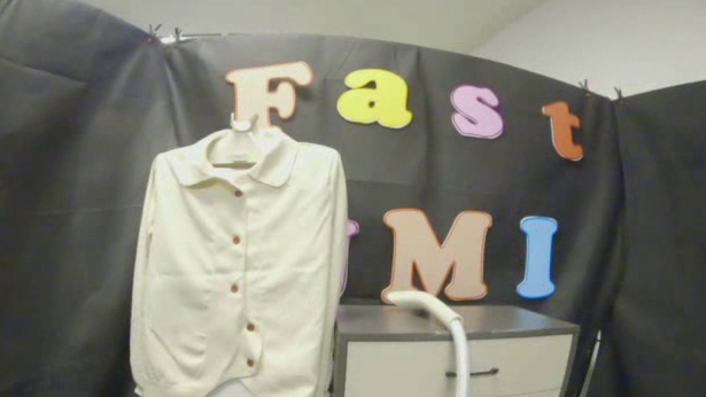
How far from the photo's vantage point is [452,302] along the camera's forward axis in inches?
43.56

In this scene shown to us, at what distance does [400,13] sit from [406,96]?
1.39m

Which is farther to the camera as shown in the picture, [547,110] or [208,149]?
[547,110]

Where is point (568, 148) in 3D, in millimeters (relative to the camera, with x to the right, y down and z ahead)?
(814, -268, 1267)

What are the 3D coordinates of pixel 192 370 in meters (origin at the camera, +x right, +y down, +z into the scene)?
(-0.314, 0.371, 0.609)

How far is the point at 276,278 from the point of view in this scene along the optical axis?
68.4 cm

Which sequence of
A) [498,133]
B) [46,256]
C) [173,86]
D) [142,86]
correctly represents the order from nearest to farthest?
[46,256], [142,86], [173,86], [498,133]

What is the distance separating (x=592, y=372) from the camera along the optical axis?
45.42 inches

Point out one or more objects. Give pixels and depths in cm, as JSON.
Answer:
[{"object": "grey cabinet", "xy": [491, 363], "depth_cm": 65.6}, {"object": "cream button-up shirt", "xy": [239, 283], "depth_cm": 67.3}]

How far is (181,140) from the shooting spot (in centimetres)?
108.7

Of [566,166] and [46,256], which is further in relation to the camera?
[566,166]

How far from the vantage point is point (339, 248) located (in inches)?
29.46

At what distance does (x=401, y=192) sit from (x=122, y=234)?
802 millimetres

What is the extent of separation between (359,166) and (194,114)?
56.1 cm

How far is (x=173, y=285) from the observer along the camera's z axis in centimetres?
66.3

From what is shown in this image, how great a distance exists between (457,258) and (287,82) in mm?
838

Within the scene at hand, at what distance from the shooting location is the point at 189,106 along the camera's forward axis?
44.29 inches

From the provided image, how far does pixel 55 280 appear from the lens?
62.3cm
